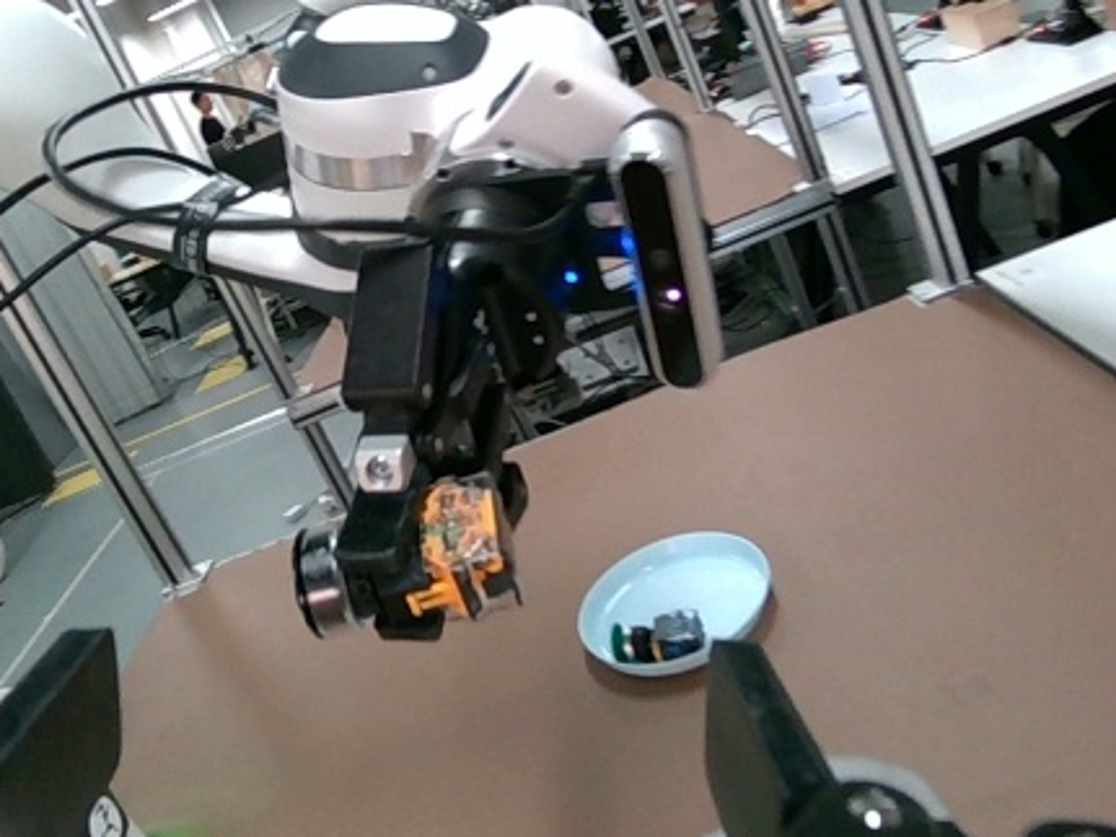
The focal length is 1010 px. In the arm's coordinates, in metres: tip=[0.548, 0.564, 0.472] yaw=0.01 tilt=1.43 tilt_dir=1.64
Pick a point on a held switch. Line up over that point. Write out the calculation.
Held switch: at (431, 550)
Going straight down, the gripper lands: below the picture
Offset right in the picture ≈ -0.053 m
Offset up in the picture ≈ 0.222 m
Picture right, in the arm's axes = (cos(yaw), sin(yaw)) = (cos(0.01), sin(0.01)) = (1.000, 0.010)
Picture up, in the arm's axes = (-sin(yaw), cos(yaw)) = (-0.010, 1.000)
Move = offset right · picture right + offset up · picture up = -0.053 · (1.000, 0.010) + 0.222 · (-0.010, 1.000) = (-0.055, 0.221) m
New position = tip + move = (0.548, 0.564) + (-0.055, 0.221) = (0.493, 0.785) m
Distance to move = √((-0.055)² + 0.221²) = 0.228 m
Lined up already (within 0.02 m)? 0.228 ≥ 0.02, so no
